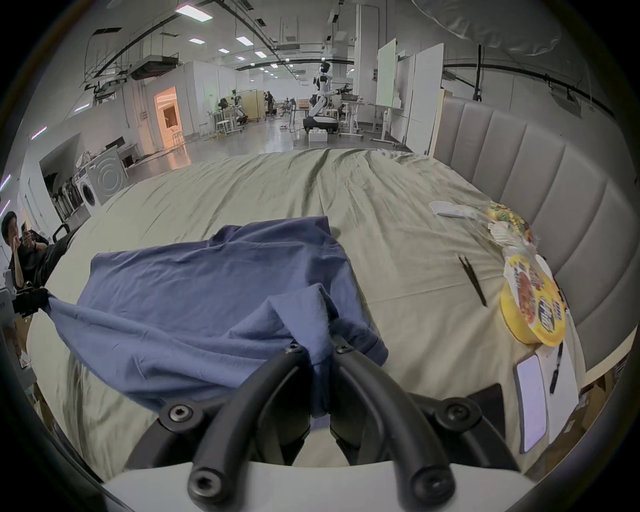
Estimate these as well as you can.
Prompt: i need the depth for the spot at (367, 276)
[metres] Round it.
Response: ~0.27 m.

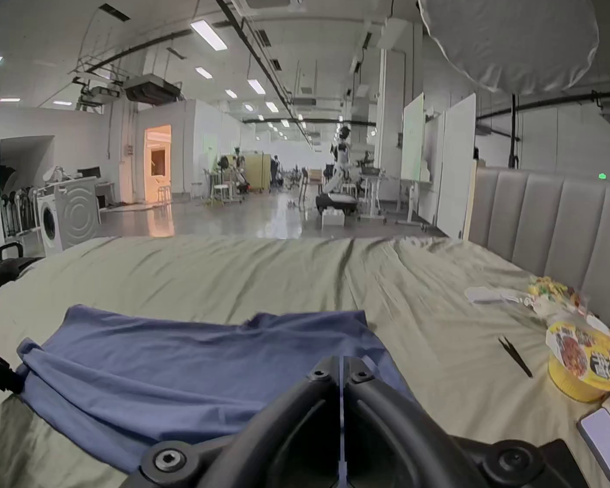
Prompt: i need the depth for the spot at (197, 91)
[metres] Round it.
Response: ~6.48 m.

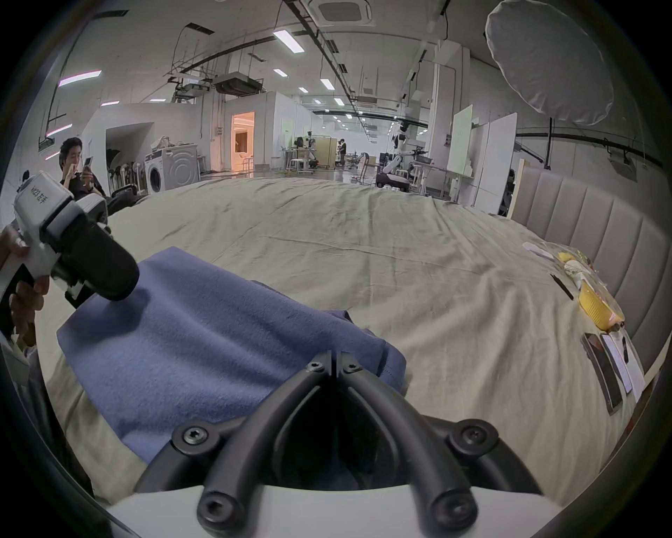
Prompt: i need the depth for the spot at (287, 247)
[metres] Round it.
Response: ~0.28 m.

